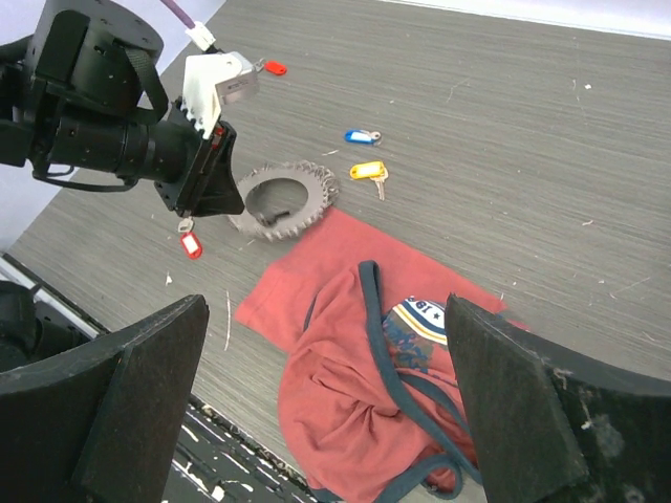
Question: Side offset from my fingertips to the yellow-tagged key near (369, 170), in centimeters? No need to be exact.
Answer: right: 6cm

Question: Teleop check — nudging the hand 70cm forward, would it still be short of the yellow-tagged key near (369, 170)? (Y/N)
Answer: N

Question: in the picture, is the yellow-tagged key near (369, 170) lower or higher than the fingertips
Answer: higher

